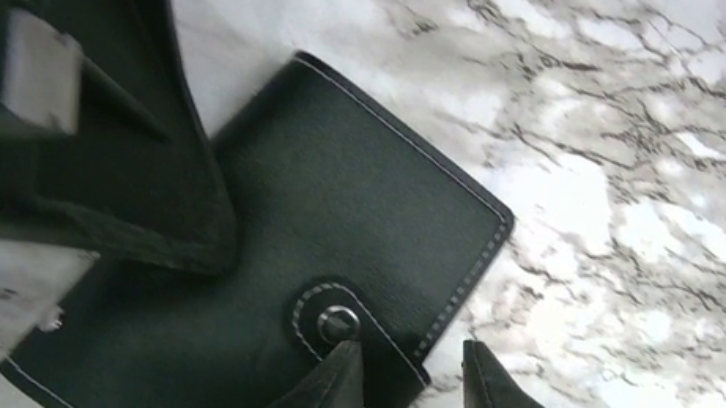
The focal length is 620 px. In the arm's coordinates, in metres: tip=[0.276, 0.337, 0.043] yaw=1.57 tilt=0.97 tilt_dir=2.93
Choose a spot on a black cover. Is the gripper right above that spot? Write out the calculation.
Black cover: pixel (359, 218)
Where the gripper would land: (404, 355)
Error right in the image ≈ -0.011 m
Error up in the image ≈ 0.035 m
Image right, in the arm's axes = (cos(yaw), sin(yaw)) = (cos(1.57), sin(1.57)) = (0.001, 1.000)
Image up, in the arm's axes = (-sin(yaw), cos(yaw)) = (-1.000, 0.001)
Move = error right * image right + error up * image up = -0.011 * (0.001, 1.000) + 0.035 * (-1.000, 0.001) = (-0.035, -0.011) m
Goal = tip + move = (0.276, 0.337) + (-0.035, -0.011) = (0.241, 0.326) m
Distance to move = sqrt((-0.035)^2 + (-0.011)^2) = 0.037 m
Lined up (within 0.02 m)? 0.037 >= 0.02, so no
